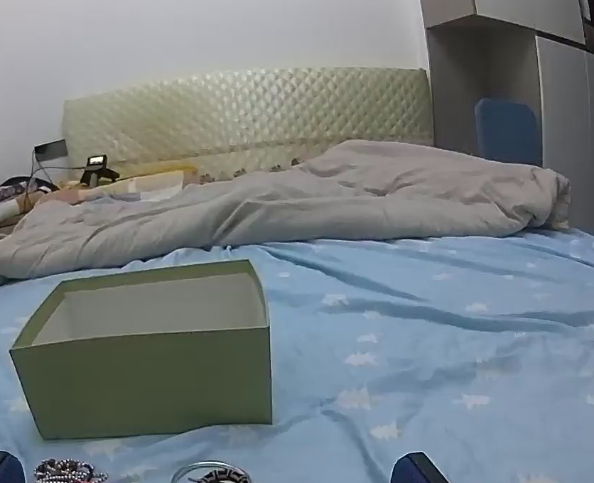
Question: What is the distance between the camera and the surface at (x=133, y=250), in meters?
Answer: 0.866

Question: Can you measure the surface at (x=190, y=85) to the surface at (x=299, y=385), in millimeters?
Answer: 1714

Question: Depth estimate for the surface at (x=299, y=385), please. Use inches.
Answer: 17.3

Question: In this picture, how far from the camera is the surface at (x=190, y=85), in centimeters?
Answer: 184.8

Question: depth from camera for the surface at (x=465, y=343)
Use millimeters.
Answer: 511

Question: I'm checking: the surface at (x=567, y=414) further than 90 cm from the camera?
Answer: no

